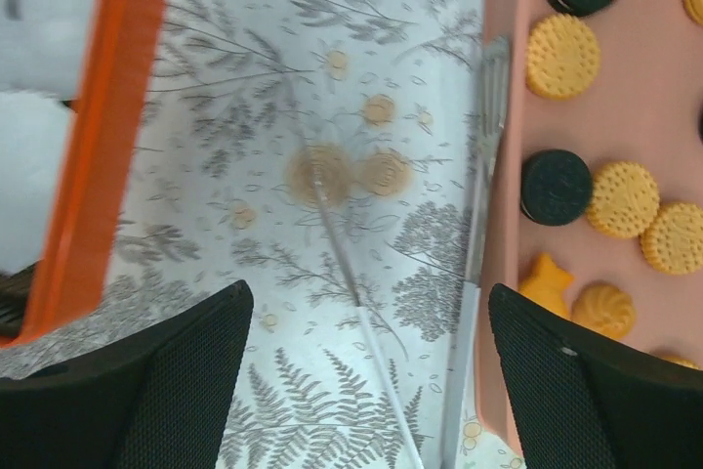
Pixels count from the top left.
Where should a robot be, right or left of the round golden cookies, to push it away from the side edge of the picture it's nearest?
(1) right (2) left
(1) right
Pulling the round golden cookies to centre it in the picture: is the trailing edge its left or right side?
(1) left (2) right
(2) right
